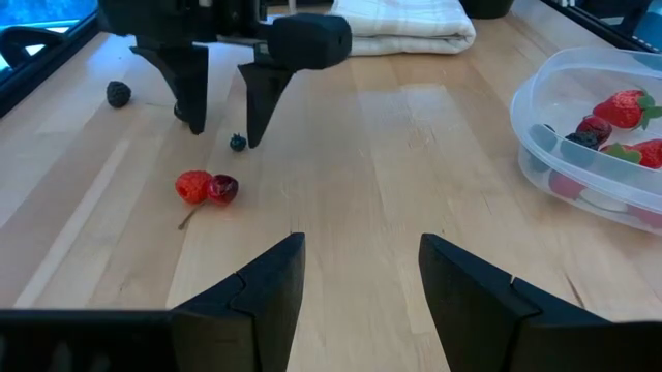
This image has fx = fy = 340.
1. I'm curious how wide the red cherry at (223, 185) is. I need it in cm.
From the image, the width of the red cherry at (223, 185) is estimated at 2.2 centimetres.
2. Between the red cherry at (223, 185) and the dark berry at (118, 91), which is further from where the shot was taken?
Between the dark berry at (118, 91) and the red cherry at (223, 185), the one lying at greater depth is the dark berry.
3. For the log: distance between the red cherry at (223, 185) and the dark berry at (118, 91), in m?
From the red cherry at (223, 185) to the dark berry at (118, 91) it is 0.207 metres.
